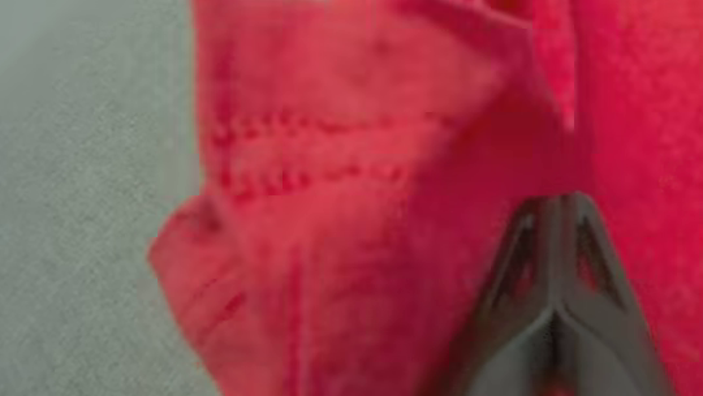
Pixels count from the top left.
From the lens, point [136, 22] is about 385 millimetres away.
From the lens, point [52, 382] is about 237 millimetres away.
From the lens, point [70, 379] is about 232 millimetres away.
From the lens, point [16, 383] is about 250 millimetres away.
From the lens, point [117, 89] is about 336 millimetres away.
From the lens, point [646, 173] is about 140 millimetres away.
